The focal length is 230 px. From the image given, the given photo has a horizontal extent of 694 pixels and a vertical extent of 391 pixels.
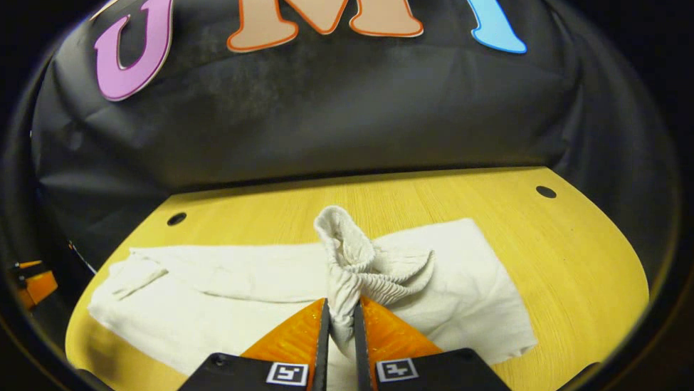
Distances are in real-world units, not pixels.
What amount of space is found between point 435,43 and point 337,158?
0.37 metres

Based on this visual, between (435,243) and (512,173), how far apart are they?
16.32 inches

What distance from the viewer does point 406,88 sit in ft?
1.33

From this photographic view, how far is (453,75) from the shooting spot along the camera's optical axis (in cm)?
38.4

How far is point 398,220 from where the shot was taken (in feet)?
1.14

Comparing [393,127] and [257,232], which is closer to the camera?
[257,232]

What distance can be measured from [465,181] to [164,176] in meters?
0.79

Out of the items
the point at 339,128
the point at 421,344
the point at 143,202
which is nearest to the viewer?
the point at 421,344

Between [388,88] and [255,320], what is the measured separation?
47.5 centimetres

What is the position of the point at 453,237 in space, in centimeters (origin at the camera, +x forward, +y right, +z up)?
(24.5, 12.6, -5.5)

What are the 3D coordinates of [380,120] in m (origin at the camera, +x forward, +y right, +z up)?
(0.445, 0.070, 0.176)

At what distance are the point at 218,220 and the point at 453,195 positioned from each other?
459mm

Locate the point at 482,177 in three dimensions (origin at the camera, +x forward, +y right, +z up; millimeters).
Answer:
(457, 313, 49)

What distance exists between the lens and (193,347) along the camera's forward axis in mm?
132

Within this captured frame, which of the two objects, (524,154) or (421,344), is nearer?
(421,344)

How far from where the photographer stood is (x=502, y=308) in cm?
14.2

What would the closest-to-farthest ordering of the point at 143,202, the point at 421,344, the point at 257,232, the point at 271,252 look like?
1. the point at 421,344
2. the point at 271,252
3. the point at 257,232
4. the point at 143,202

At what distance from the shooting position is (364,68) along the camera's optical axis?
1.241 ft

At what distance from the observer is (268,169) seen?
50.2cm

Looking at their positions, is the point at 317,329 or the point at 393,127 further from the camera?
the point at 393,127

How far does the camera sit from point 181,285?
0.694 feet

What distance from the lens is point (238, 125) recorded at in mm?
431

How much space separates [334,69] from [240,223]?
14.79 inches
